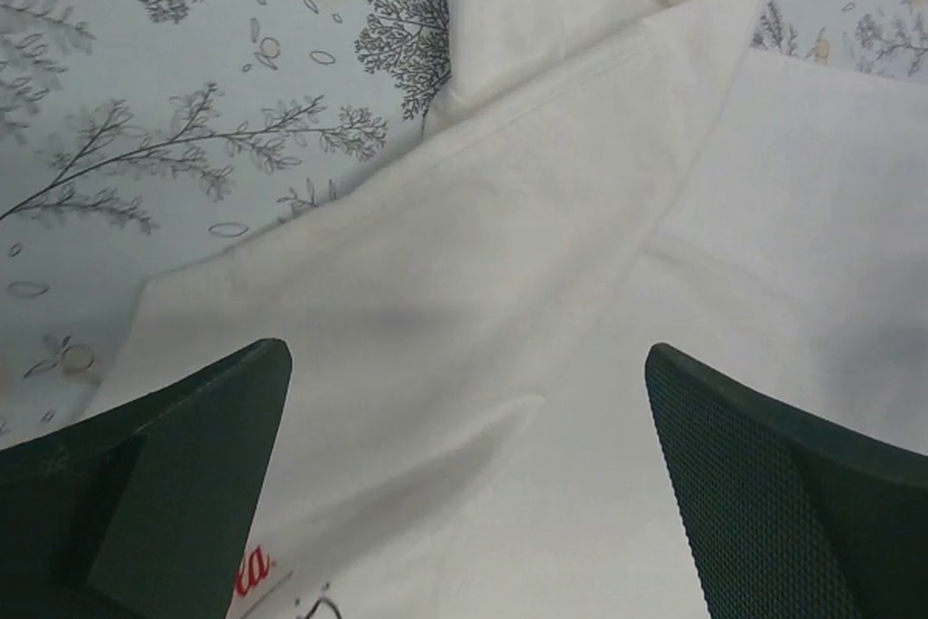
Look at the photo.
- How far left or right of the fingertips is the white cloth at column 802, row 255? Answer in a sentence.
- The off-center distance of the white cloth at column 802, row 255 from the gripper centerline is 0.179 m right.
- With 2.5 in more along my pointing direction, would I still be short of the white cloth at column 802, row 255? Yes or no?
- yes
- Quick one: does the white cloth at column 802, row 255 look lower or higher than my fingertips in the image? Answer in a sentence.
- In the image, the white cloth at column 802, row 255 appears higher than the fingertips.
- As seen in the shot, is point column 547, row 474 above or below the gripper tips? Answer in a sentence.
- In the shot, point column 547, row 474 is below the gripper tips.
